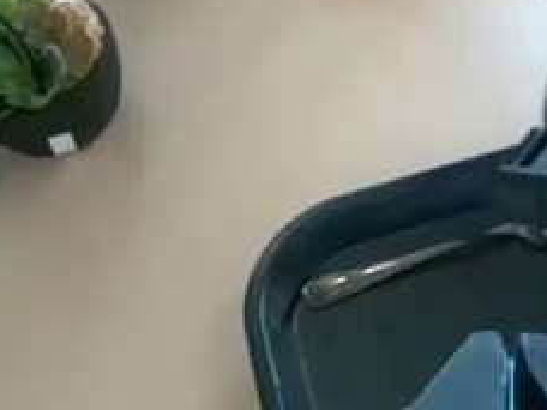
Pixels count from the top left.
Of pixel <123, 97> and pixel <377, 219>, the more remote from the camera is pixel <123, 97>.
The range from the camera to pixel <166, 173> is 0.493 m.
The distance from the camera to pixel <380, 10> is 0.544 m.
